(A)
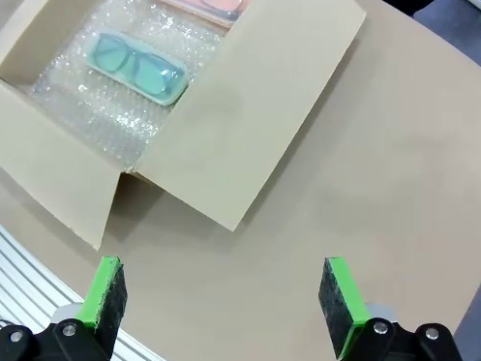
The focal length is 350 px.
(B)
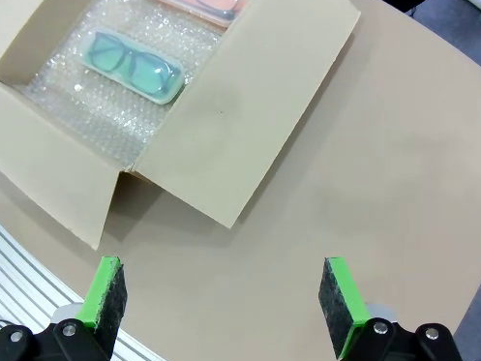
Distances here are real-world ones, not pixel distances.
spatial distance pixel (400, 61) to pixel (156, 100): 0.34 m.
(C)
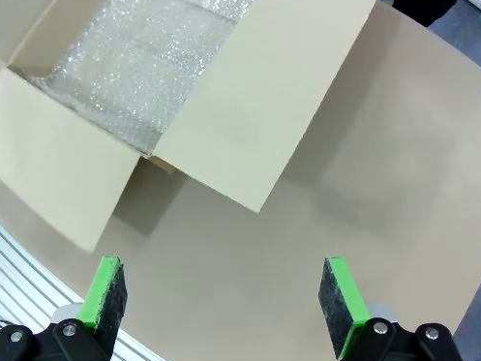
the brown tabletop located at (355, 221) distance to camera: 0.42 m.
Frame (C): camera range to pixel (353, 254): 0.41 m.
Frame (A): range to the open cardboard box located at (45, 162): 0.37 m.
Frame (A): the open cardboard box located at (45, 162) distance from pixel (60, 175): 0.03 m.
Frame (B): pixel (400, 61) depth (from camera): 0.45 m.
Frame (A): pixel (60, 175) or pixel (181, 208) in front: Pixel (60, 175).
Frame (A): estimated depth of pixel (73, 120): 0.44 m.
